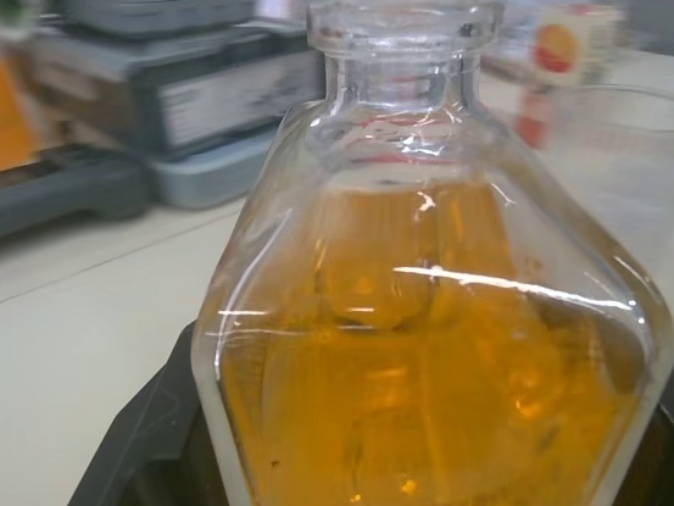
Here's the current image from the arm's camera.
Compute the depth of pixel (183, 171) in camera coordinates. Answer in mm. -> ~302 mm.
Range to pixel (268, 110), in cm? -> ~34 cm.
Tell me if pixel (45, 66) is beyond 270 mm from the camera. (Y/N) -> Y.
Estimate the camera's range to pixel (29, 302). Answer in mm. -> ~253 mm.
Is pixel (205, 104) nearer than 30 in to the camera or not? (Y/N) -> Y.
